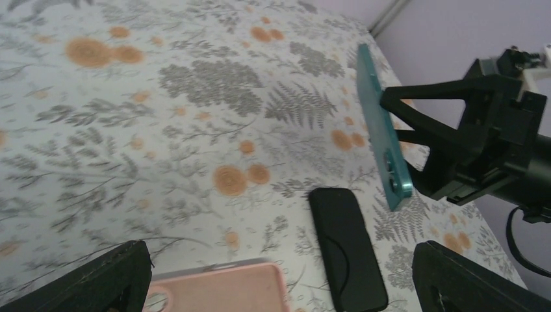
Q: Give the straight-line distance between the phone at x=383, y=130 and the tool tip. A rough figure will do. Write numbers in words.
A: seventeen centimetres
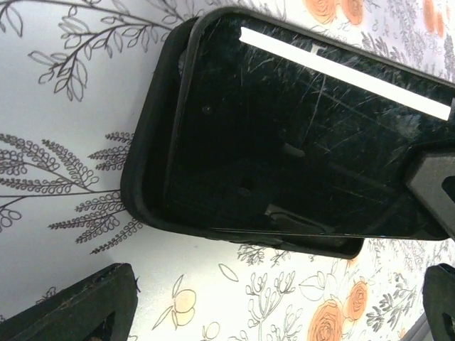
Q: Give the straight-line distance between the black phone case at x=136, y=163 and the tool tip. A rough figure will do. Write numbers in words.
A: six centimetres
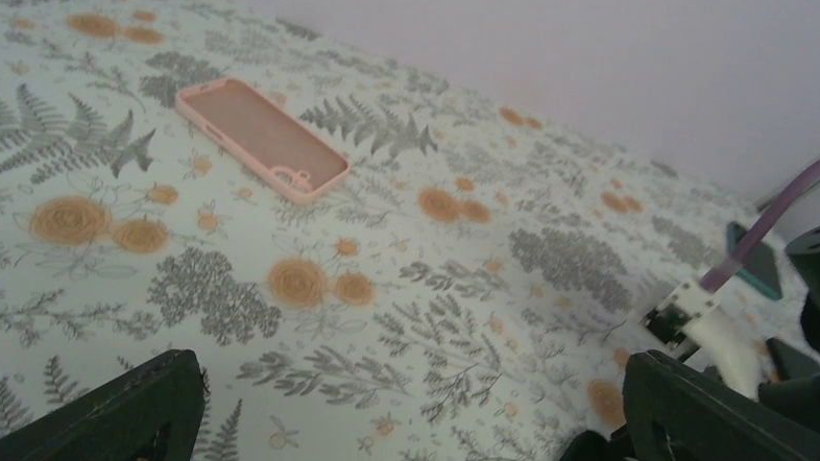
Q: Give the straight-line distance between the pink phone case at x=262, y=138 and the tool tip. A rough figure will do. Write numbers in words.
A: thirty-four centimetres
